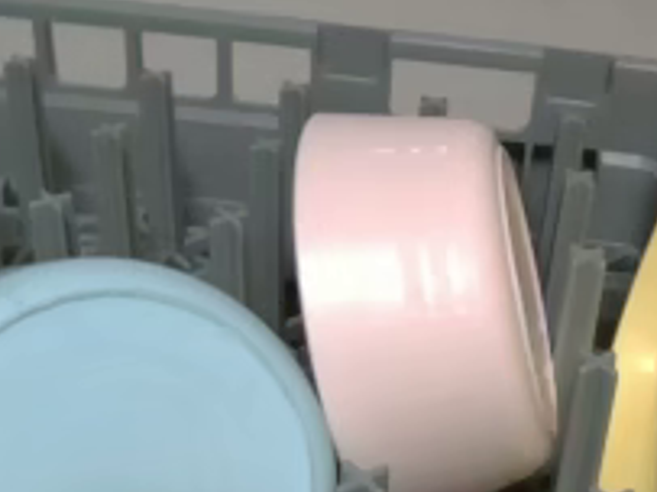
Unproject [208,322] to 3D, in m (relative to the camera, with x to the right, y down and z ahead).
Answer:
(-0.025, 0.016, 0.230)

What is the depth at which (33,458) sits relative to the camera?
0.682 ft

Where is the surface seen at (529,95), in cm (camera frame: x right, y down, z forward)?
(9.3, -6.9, 47.7)

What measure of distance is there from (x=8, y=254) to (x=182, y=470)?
0.870ft

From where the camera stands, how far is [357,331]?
0.240 m

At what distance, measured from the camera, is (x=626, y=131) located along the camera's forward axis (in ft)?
1.441

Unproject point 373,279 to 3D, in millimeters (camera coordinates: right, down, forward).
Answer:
(11, 8, 245)

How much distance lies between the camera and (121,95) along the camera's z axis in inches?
18.90

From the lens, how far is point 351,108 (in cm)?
45.7

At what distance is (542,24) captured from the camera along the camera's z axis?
1.908 feet

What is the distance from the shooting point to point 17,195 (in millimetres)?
481

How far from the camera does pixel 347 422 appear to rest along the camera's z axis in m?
0.240

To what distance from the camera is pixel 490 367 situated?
9.65 inches

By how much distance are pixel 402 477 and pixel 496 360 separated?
0.118ft
